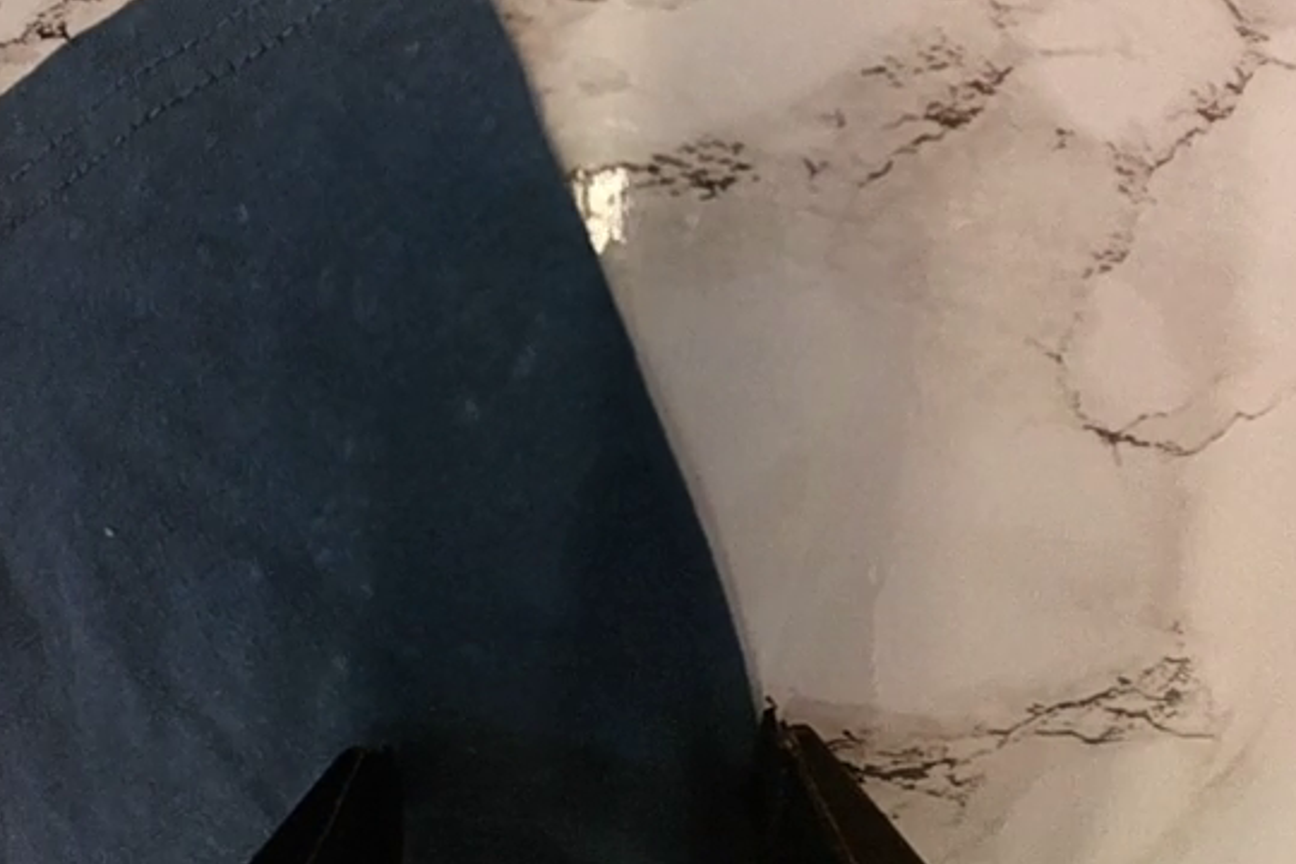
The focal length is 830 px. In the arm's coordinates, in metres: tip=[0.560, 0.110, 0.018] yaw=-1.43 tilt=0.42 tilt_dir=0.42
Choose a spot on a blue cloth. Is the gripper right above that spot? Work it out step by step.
Blue cloth: at (241, 457)
Where the gripper would land: (574, 770)
Offset right in the image ≈ -0.042 m
Offset up in the image ≈ 0.040 m
Image right, in the arm's axes = (cos(yaw), sin(yaw)) = (cos(-1.43), sin(-1.43)) = (0.140, -0.990)
Image up, in the arm's axes = (-sin(yaw), cos(yaw)) = (0.990, 0.140)
Move = offset right × image right + offset up × image up = -0.042 × (0.140, -0.990) + 0.040 × (0.990, 0.140) = (0.034, 0.047) m
Goal = tip + move = (0.560, 0.110) + (0.034, 0.047) = (0.594, 0.157) m
Length of the move = √(0.034² + 0.047²) = 0.058 m
Lined up (within 0.02 m)? 0.058 ≥ 0.02, so no
